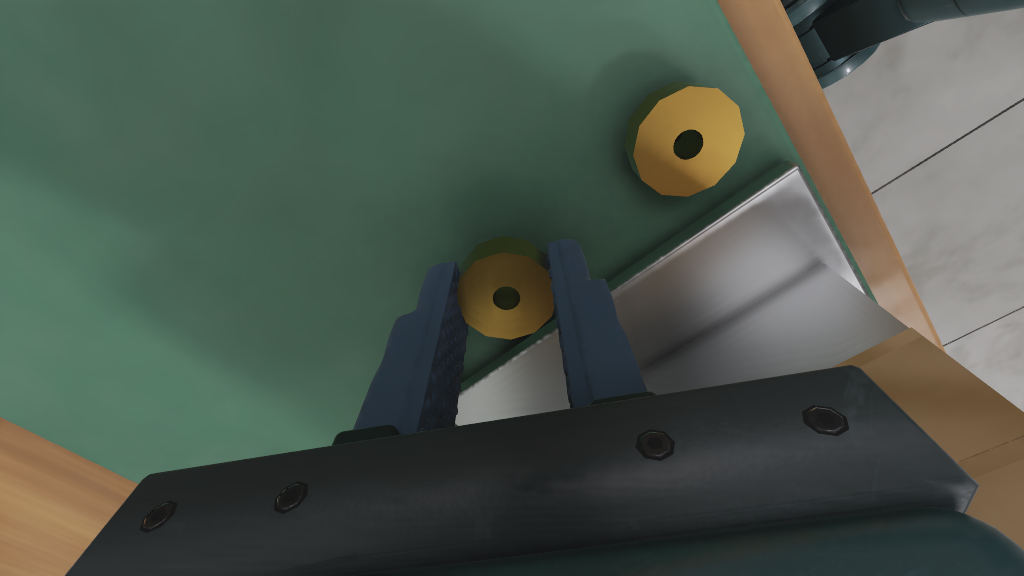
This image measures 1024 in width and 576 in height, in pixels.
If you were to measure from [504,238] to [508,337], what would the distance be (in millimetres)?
33

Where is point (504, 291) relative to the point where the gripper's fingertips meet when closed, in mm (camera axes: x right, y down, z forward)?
(-1, 5, -1)

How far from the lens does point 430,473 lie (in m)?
0.06

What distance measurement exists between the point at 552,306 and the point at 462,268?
0.03 meters

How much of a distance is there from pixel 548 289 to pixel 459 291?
28 millimetres

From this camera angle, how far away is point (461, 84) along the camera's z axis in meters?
0.14

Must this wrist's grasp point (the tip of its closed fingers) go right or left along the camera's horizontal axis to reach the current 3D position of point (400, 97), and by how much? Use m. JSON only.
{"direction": "left", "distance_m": 0.033}

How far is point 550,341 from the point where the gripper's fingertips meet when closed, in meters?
0.04

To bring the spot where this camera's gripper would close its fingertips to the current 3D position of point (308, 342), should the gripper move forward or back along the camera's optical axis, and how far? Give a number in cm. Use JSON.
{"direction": "forward", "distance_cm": 3.7}

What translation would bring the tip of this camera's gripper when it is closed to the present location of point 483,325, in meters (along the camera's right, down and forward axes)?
(-0.008, 0.016, -0.008)

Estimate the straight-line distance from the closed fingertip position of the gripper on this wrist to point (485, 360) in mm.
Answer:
56

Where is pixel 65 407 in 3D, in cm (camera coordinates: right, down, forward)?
(-20.9, 5.6, 20.8)

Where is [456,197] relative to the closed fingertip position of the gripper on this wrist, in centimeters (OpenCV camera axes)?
(-1.8, -2.8, 0.4)

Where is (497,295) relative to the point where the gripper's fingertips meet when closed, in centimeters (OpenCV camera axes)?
(-0.3, 0.6, -0.6)

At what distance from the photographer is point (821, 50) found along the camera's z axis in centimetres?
45.9

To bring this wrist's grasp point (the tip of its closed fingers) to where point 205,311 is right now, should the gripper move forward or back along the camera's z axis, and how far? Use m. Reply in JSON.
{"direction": "forward", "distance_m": 0.029}

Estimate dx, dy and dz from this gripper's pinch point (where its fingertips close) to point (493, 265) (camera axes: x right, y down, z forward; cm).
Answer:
(-0.4, -0.3, -1.9)

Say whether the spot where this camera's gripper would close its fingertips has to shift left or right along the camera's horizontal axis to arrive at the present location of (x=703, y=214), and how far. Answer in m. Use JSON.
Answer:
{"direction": "right", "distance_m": 0.071}

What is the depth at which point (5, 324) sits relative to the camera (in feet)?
0.60

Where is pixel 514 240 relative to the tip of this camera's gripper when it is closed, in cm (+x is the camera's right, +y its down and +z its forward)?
(0.2, -1.1, -1.2)
